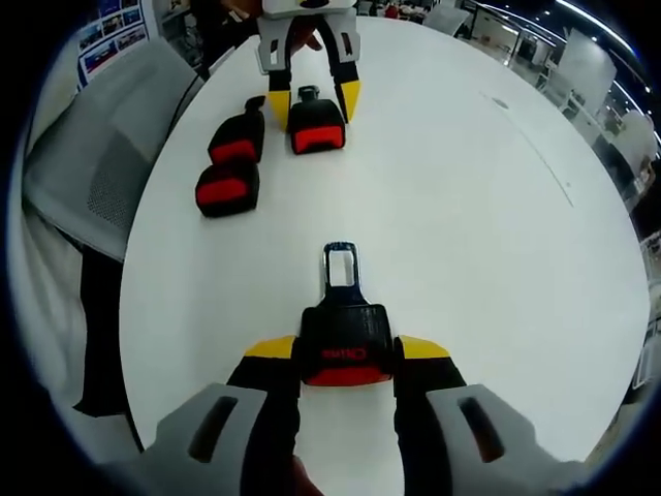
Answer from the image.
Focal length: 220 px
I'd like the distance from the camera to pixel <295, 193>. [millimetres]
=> 185 mm
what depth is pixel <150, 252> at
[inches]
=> 6.2 in
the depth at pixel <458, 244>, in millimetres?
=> 165 mm
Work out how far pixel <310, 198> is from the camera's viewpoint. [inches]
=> 7.2 in
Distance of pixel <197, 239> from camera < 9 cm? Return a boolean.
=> false
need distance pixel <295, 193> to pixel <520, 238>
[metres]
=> 0.232 m
